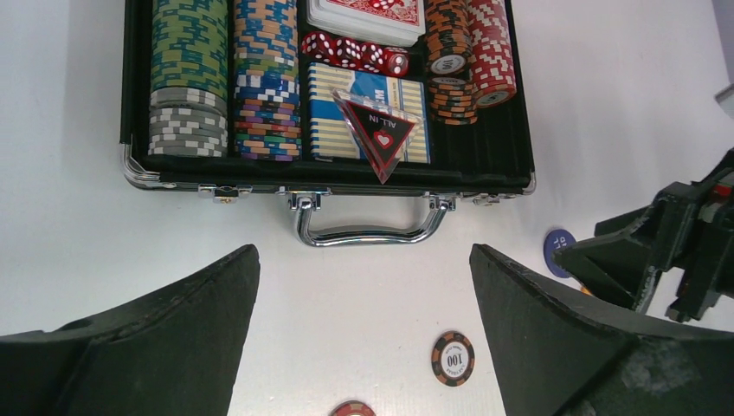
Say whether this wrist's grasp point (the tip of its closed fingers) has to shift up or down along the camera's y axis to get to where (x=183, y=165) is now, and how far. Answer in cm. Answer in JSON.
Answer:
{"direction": "up", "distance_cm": 4.1}

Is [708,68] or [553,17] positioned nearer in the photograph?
[553,17]

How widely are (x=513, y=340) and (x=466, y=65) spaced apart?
10.11 inches

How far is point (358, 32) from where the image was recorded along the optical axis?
0.894 feet

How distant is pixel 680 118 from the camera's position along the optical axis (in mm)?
514

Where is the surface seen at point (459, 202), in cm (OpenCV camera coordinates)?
(7.8, -0.6, 32.0)

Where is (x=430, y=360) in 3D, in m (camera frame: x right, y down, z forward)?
(0.047, 0.115, 0.283)

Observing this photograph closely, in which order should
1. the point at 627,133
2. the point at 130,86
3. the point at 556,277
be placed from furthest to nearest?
the point at 627,133
the point at 556,277
the point at 130,86

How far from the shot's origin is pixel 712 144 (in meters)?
0.539

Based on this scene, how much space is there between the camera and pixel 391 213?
28.9 cm

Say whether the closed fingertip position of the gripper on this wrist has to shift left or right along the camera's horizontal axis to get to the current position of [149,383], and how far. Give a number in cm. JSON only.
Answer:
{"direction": "left", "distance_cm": 4.3}

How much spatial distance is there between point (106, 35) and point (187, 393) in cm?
23.0

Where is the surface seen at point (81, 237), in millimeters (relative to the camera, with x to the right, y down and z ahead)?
(-157, 15, 202)

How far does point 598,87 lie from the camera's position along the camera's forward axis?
0.438m

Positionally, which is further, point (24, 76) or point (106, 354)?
point (24, 76)

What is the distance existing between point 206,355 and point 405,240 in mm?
195

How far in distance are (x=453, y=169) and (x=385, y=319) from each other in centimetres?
12.5

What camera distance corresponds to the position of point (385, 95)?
0.882ft

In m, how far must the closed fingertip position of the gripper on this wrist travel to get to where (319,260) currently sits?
0.115

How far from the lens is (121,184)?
0.214 m

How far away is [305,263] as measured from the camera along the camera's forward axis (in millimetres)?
253

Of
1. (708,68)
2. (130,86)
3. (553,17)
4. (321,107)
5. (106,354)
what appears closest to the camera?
(106,354)

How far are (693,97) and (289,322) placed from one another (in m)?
0.652

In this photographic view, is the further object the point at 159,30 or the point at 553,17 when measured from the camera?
the point at 553,17

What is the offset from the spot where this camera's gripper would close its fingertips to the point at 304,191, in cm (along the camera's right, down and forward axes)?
(-3.7, -2.8, 7.6)

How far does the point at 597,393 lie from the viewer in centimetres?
6.8

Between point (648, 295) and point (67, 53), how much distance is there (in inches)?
15.26
